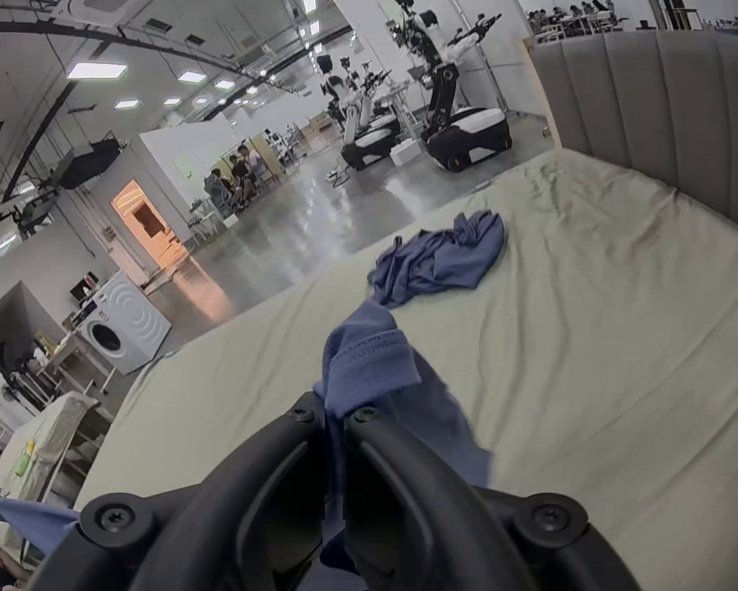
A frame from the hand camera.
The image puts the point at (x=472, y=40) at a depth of 160 cm.
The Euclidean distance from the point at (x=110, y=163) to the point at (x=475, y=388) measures 837 cm.
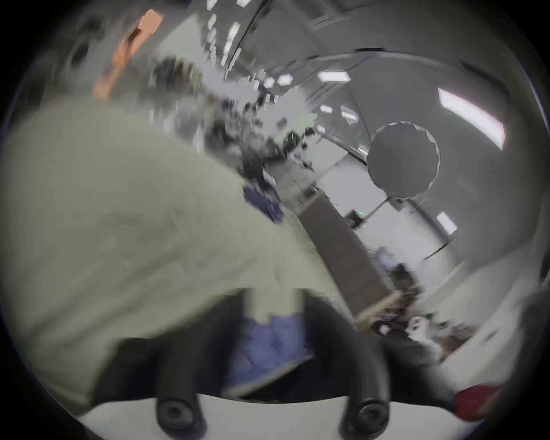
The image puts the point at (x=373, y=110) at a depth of 493 cm.
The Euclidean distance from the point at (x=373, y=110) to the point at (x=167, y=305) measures 793 cm.
